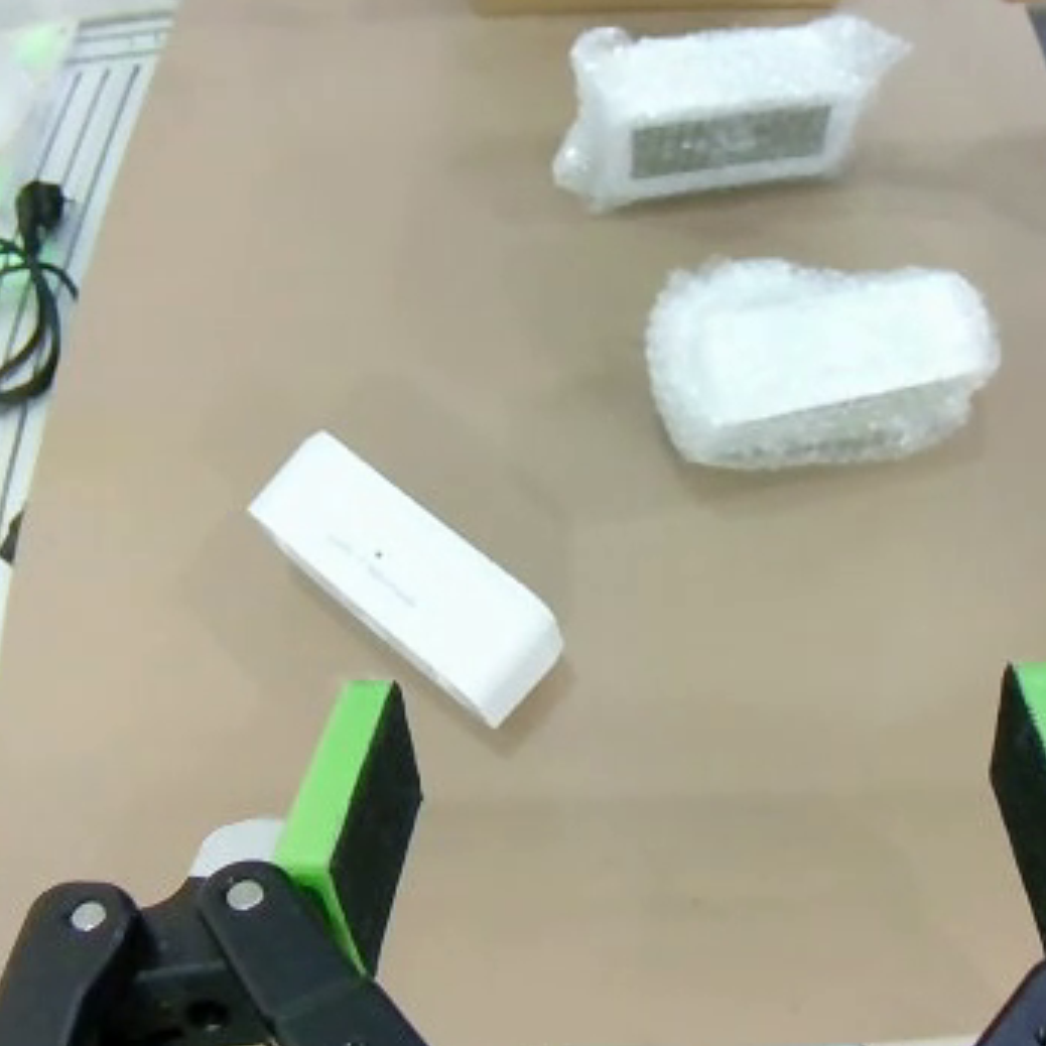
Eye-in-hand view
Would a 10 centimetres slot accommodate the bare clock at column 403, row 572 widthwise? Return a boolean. True
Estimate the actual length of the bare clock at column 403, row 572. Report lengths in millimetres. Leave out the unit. 138
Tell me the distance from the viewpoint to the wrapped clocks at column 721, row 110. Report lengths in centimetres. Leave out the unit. 55.5
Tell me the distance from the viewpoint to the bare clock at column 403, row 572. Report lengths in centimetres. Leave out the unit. 41.8
